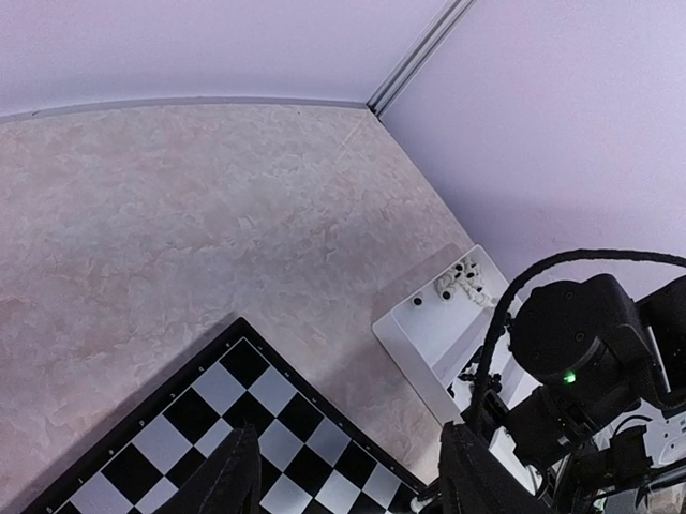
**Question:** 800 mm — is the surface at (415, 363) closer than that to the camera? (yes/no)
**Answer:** Yes.

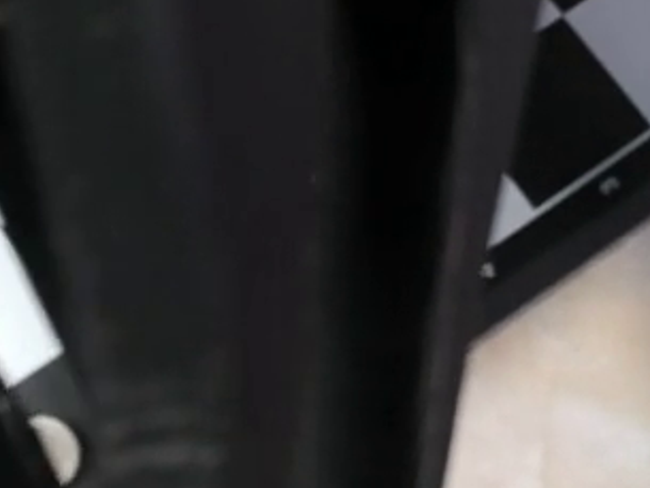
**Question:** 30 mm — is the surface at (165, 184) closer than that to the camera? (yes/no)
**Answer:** No.

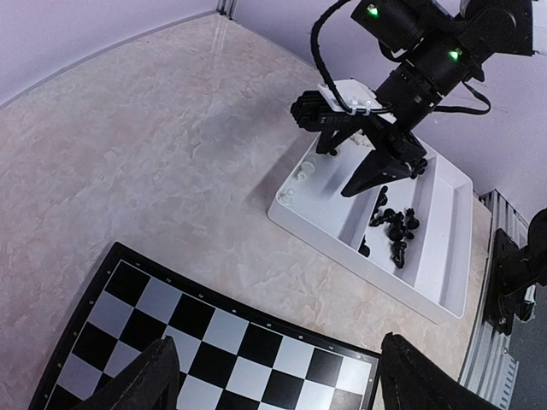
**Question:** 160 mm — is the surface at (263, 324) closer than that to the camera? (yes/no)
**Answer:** No.

